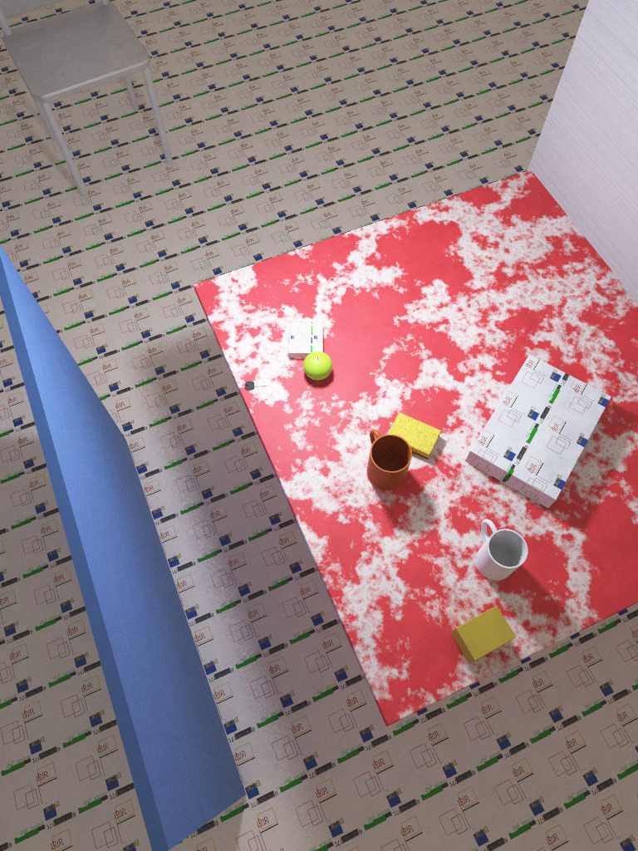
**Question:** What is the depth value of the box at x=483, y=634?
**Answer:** The image puts the box at x=483, y=634 at a depth of 4.0 ft.

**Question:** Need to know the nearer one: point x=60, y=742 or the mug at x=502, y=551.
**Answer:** Comparing point x=60, y=742 and the mug at x=502, y=551, the smaller distance from the camera belongs to the mug at x=502, y=551.

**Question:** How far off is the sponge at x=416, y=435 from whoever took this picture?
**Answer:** The sponge at x=416, y=435 sits 4.7 ft from the camera.

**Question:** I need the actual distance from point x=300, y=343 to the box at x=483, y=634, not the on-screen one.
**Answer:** In the real scene, point x=300, y=343 and the box at x=483, y=634 are separated by 2.5 ft, point to point.

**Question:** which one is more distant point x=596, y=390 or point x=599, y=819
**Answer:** Ranking point x=596, y=390 and point x=599, y=819 by depth, the farther comes out as point x=599, y=819.

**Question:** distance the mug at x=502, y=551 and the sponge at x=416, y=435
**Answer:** Taking depth into account, the mug at x=502, y=551 and the sponge at x=416, y=435 are 1.0 ft apart.

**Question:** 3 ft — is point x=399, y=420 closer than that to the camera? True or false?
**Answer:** false

